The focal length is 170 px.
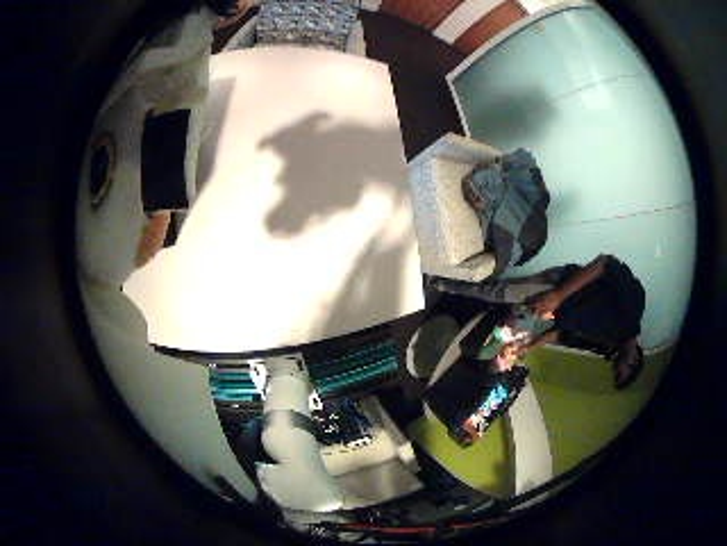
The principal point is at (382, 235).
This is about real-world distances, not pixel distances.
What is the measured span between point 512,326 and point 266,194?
130.1cm

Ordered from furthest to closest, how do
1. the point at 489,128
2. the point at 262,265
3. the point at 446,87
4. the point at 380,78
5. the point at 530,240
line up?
the point at 446,87
the point at 489,128
the point at 530,240
the point at 380,78
the point at 262,265

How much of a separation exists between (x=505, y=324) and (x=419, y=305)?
846mm

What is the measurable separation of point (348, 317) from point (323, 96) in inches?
20.77

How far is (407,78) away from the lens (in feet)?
5.233

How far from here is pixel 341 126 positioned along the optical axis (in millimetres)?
362

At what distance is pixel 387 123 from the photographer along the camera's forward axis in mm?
420

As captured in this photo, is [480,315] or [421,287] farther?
[480,315]

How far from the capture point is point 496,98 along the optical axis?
55.09 inches

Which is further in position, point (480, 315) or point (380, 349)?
point (480, 315)

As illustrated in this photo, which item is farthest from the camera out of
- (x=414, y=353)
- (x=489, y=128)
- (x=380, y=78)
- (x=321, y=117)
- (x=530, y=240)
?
(x=489, y=128)

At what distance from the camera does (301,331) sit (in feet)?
0.936

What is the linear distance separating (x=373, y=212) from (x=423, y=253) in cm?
84.5

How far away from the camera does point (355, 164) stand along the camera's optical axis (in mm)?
370

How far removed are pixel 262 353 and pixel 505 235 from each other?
1.249 meters

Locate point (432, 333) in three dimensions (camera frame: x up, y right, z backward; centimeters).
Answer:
(-88.2, 41.7, -134.4)

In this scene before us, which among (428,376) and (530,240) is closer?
(530,240)

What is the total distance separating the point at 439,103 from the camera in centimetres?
177.2

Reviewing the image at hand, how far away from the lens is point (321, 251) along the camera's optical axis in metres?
0.322

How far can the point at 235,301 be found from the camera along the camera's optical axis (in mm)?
236

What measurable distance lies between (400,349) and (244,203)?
1452 mm

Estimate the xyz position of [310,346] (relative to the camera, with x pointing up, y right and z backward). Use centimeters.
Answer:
(-26.5, -17.5, -33.1)

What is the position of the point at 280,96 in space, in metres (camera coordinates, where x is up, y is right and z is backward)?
(0.327, -0.252, -0.295)
